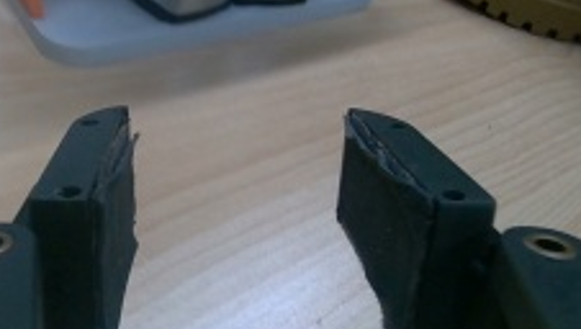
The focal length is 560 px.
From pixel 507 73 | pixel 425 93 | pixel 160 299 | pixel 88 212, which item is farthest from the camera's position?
pixel 507 73

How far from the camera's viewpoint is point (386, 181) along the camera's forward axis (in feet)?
0.310

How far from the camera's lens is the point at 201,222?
22.7 cm

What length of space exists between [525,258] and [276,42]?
0.278 metres

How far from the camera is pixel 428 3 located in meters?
0.429

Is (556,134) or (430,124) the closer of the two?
(430,124)

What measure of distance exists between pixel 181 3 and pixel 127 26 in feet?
0.104

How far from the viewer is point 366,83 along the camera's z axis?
1.090 feet

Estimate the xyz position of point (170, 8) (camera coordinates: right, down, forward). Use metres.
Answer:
(-0.065, -0.084, 0.295)

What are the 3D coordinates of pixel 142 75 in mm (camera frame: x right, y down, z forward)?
(-77, -46, 281)

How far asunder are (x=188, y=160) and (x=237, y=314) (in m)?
0.077

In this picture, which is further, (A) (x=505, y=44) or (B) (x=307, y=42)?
(A) (x=505, y=44)

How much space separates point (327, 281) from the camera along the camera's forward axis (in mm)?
225

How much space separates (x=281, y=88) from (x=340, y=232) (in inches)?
3.80

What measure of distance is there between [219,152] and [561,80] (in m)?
0.256

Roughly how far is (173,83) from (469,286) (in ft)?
0.733

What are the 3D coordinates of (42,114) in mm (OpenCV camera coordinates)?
(-114, -23, 242)

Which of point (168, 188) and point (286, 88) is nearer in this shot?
point (168, 188)

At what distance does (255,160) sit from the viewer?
0.261 m

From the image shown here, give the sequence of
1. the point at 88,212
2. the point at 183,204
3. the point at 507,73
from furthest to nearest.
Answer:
the point at 507,73 → the point at 183,204 → the point at 88,212

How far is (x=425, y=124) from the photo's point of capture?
320mm

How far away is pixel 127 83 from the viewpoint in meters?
0.273

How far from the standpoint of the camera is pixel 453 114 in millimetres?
334
